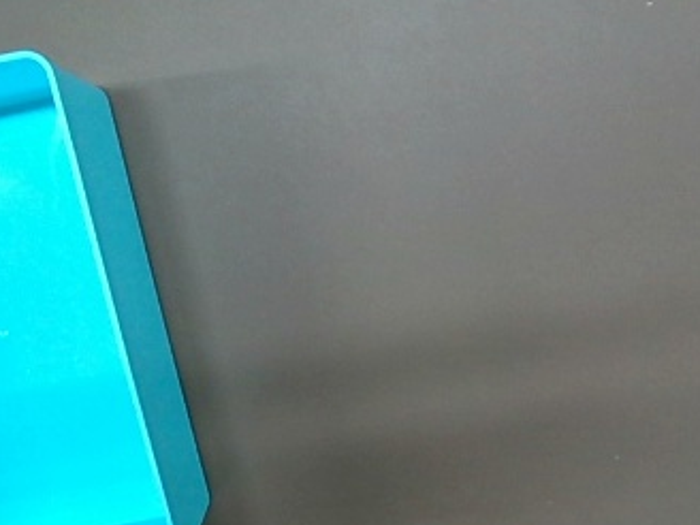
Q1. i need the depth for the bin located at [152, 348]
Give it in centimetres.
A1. 53.2

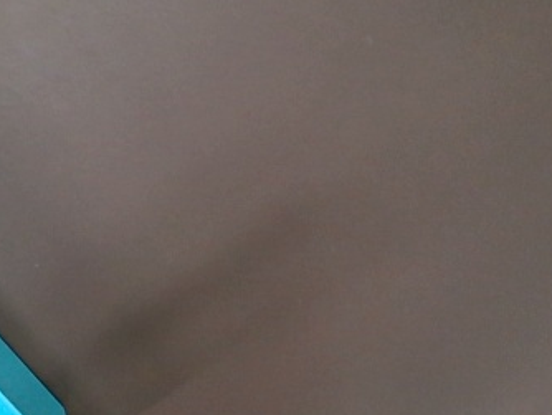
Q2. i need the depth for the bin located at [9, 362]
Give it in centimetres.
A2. 50.8

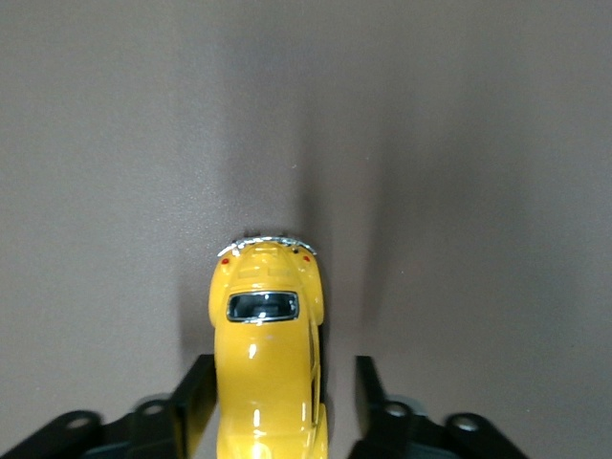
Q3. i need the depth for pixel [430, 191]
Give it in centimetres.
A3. 15.6

